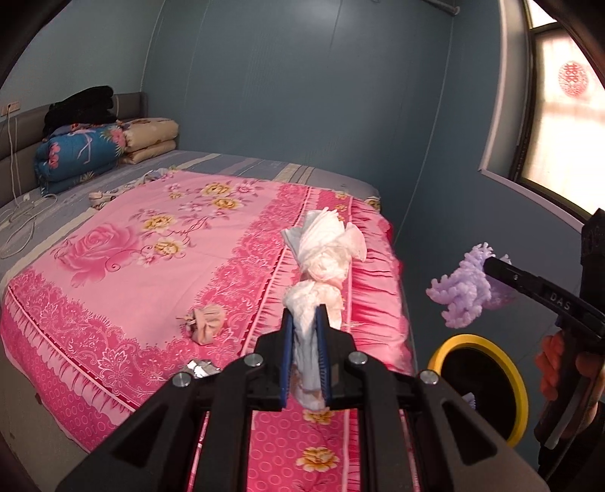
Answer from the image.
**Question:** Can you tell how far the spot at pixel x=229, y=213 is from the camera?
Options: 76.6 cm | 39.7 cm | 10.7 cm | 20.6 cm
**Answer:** 76.6 cm

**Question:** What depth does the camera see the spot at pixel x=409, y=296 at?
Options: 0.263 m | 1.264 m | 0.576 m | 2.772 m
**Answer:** 1.264 m

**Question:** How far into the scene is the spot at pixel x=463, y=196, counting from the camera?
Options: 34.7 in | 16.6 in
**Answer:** 34.7 in

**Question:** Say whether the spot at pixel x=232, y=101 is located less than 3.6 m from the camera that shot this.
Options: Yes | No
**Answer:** Yes

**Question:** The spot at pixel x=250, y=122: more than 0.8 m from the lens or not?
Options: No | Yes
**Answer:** Yes

